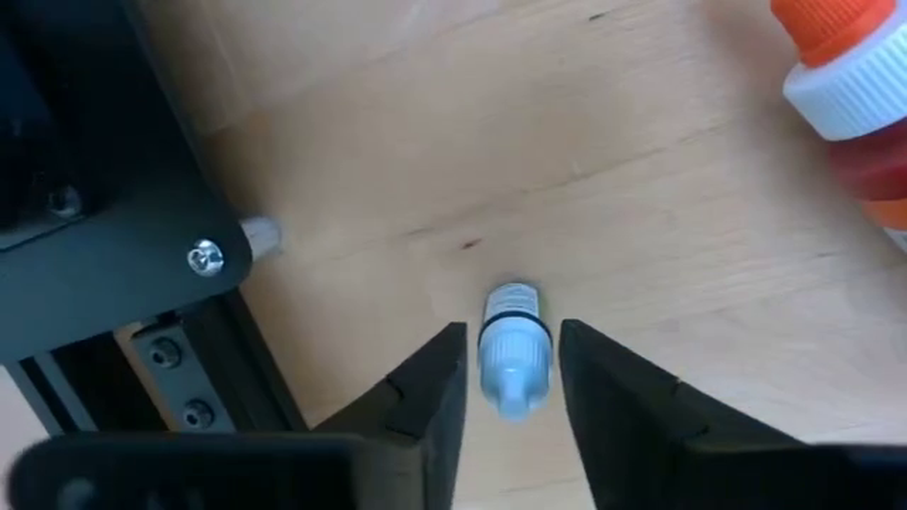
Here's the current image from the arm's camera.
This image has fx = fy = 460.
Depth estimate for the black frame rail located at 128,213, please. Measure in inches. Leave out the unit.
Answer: 4.3
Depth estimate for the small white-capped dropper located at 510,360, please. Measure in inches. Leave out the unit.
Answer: 3.8
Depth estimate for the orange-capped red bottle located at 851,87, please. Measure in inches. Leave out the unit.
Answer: 3.4
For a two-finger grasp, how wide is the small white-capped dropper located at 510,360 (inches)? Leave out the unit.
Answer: 0.7
